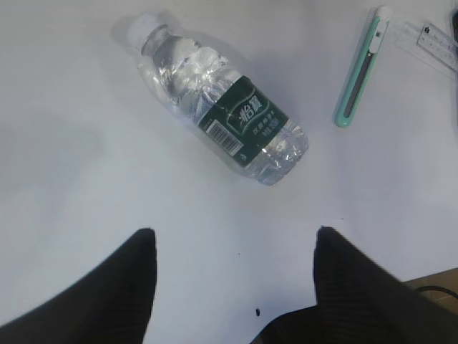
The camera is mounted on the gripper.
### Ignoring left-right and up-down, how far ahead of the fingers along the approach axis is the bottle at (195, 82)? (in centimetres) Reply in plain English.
The approach depth from the fingertips to the bottle at (195, 82) is about 19.0 cm.

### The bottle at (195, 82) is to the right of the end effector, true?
No.

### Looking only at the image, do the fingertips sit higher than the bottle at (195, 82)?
No.

